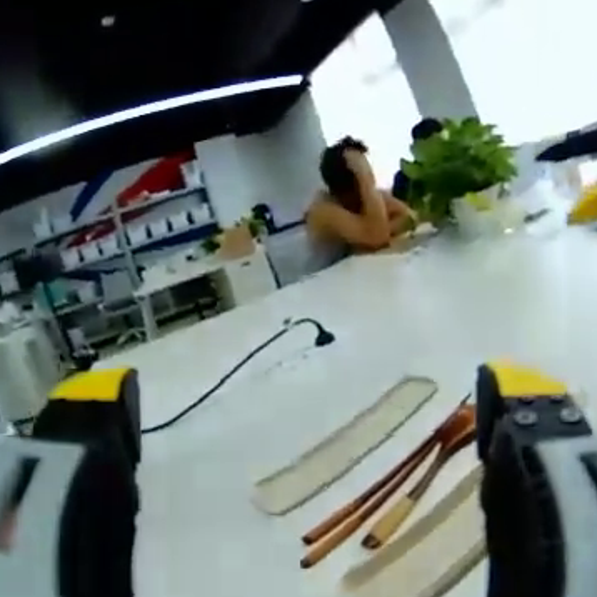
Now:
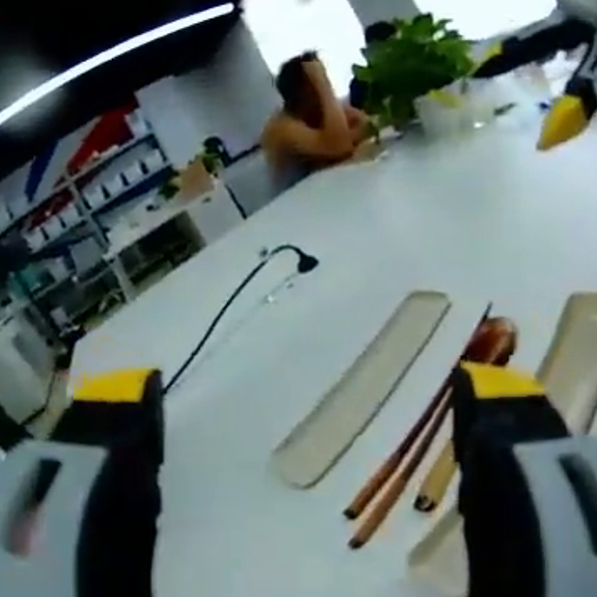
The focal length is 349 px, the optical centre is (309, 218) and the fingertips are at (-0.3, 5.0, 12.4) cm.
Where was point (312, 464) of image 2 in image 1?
[286, 499]
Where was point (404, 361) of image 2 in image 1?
[382, 433]
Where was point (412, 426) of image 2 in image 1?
[376, 482]
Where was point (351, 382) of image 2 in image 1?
[334, 443]
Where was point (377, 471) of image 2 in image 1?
[338, 511]
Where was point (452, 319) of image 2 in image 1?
[434, 403]
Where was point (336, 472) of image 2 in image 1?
[304, 508]
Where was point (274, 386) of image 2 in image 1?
[269, 435]
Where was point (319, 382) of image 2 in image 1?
[306, 438]
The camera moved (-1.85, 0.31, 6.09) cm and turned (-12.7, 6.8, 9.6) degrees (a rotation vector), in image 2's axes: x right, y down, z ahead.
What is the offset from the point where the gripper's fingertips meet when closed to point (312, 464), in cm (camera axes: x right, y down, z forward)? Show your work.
In image 1: (286, 499)
Lens distortion: too large to triangulate
Depth: about 23.0 cm
Right of the camera: about 0.3 cm
Down from the camera: about 19.9 cm
Offset = (right, down, depth) - fingertips = (0.3, 19.9, 23.0) - (-0.3, 5.0, 12.4) = (0.6, 14.9, 10.6) cm
Would closing now pinch that exact spot? no
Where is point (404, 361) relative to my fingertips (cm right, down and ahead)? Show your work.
In image 1: (382, 433)
Lens distortion: too large to triangulate
Depth: about 29.4 cm
Right of the camera: about 8.8 cm
Down from the camera: about 13.2 cm
Offset = (right, down, depth) - fingertips = (8.8, 13.2, 29.4) - (-0.3, 5.0, 12.4) = (9.1, 8.2, 17.0) cm
Would closing now pinch that exact spot? no
